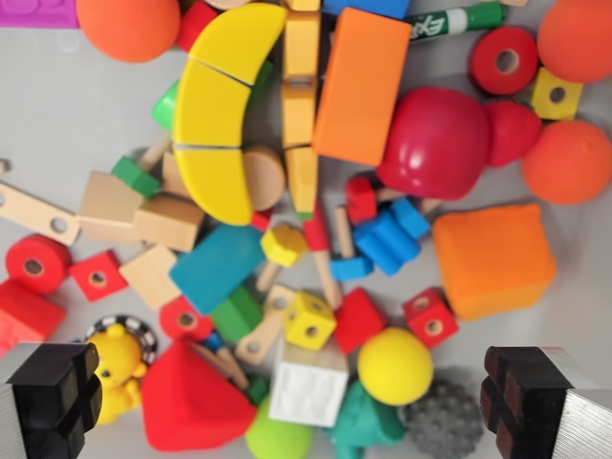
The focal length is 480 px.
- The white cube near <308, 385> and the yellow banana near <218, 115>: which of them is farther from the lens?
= white cube
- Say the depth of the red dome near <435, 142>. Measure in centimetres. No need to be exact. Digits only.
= 31
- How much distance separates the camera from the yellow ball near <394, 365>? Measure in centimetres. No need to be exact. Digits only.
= 38
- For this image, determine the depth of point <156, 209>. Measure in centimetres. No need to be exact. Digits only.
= 36
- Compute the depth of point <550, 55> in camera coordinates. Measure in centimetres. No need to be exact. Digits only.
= 35
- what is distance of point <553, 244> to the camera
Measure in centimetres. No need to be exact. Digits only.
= 41
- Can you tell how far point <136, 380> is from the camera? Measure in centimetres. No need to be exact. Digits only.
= 44
